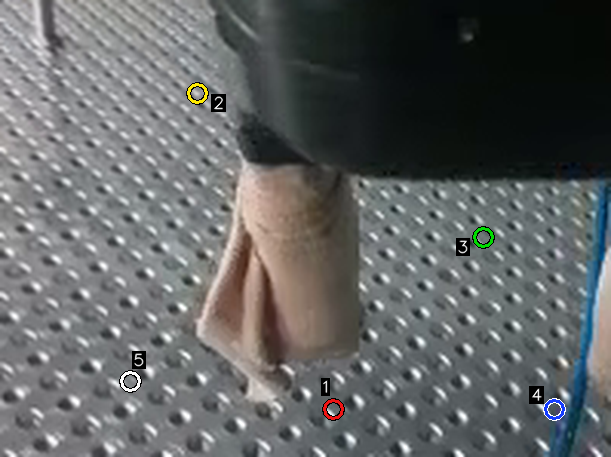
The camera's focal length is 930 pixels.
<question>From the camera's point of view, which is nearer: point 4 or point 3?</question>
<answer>Point 4</answer>
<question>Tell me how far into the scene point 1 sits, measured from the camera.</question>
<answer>350 millimetres</answer>
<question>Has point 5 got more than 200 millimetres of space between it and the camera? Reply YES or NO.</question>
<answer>YES</answer>
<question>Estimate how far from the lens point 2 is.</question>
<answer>561 millimetres</answer>
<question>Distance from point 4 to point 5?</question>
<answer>162 millimetres</answer>
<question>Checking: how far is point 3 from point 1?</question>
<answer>143 millimetres</answer>
